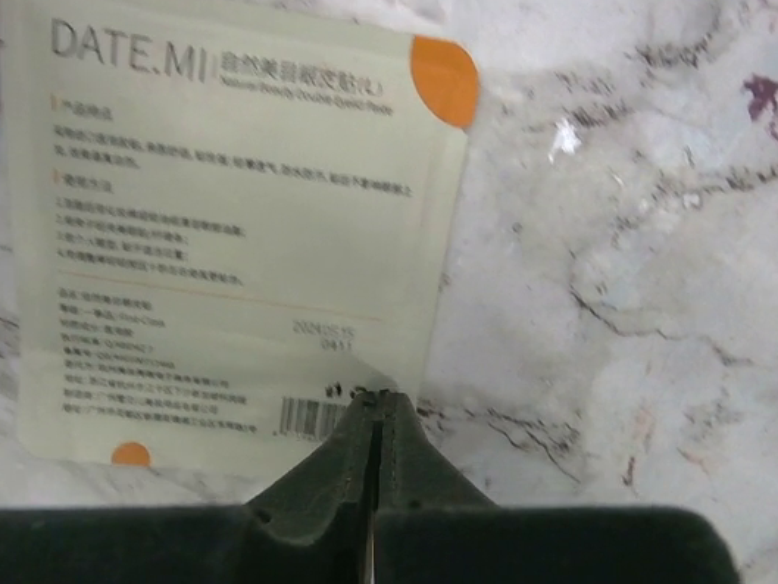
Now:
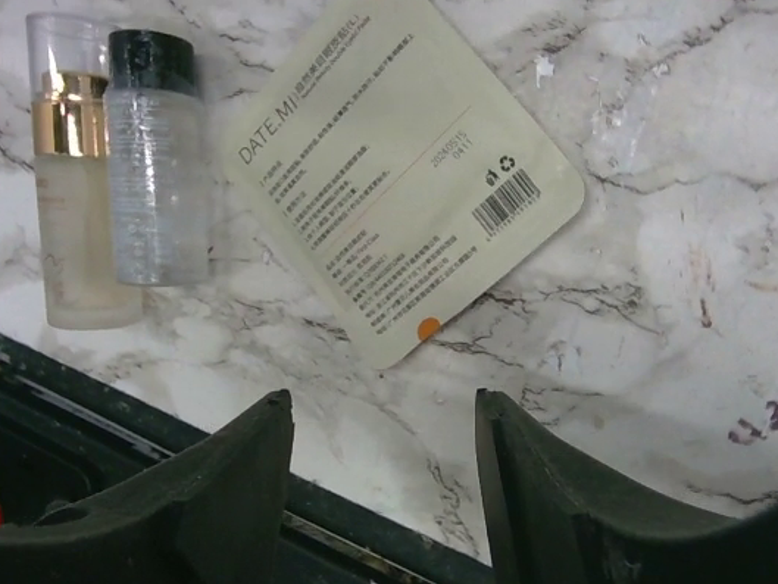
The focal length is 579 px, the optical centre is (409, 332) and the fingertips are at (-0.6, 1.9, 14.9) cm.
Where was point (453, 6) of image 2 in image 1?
out of view
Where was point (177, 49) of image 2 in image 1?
out of view
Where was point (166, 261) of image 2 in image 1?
out of view
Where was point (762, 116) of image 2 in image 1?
[761, 292]
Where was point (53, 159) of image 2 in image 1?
out of view
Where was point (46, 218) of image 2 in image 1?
out of view
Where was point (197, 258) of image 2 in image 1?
out of view
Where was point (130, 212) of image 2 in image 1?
out of view
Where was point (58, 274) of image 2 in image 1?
out of view
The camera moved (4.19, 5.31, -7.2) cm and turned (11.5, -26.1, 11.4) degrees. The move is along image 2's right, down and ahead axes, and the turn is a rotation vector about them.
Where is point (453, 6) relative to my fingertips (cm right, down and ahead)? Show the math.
In image 1: out of view, so can't triangulate
Depth by eye ≈ 19.0 cm
Right of the camera = (x − centre x) × depth ÷ focal length = (453 − 409) × 19.0 ÷ 579 = 1.4 cm
Down from the camera = (y − centre y) × depth ÷ focal length = (6 − 332) × 19.0 ÷ 579 = -10.7 cm
Offset = (right, down, depth) − fingertips = (1.4, -10.7, 19.0) − (-0.6, 1.9, 14.9) = (2.0, -12.6, 4.1) cm
Between the fingers? no
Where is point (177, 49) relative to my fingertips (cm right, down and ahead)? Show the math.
In image 1: out of view, so can't triangulate
Depth by eye ≈ 20.7 cm
Right of the camera ≈ -8.4 cm
Down from the camera ≈ -10.3 cm
Offset = (right, down, depth) − fingertips = (-8.4, -10.3, 20.7) − (-0.6, 1.9, 14.9) = (-7.8, -12.2, 5.8) cm
Between the fingers? no
